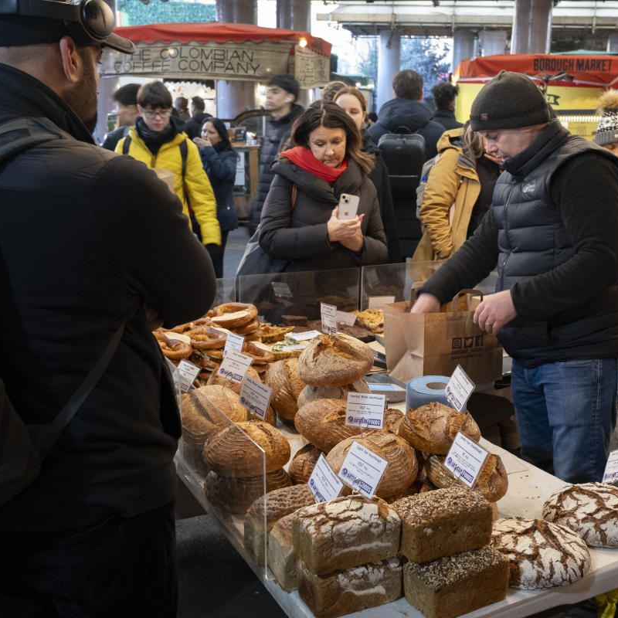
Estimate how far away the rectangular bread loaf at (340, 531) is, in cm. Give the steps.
Opposite edges: (294, 548), (400, 520)
True size ≈ 21.1 cm
Size in pixels = √((400 - 294)² + (548 - 520)²) = 110 px
Focal length ≈ 760 px
Depth = focal length · true size / size in pixels = 760 · 21.1 / 110 = 145.8 cm
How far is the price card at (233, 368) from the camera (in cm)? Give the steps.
Opposite edges: (241, 352), (229, 380)
True size ≈ 9.4 cm
Size in pixels = √((241 - 229)² + (380 - 352)²) = 30 px
Depth = focal length · true size / size in pixels = 760 · 9.4 / 30 = 238.1 cm
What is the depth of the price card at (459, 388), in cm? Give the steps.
Opposite edges: (465, 371), (450, 406)
True size ≈ 9.7 cm
Size in pixels = √((465 - 450)² + (406 - 371)²) = 38 px
Depth = focal length · true size / size in pixels = 760 · 9.7 / 38 = 194.0 cm
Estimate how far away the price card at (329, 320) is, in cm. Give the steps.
Opposite edges: (328, 303), (329, 334)
True size ≈ 13.1 cm
Size in pixels = √((329 - 328)² + (334 - 303)²) = 31 px
Depth = focal length · true size / size in pixels = 760 · 13.1 / 31 = 321.2 cm
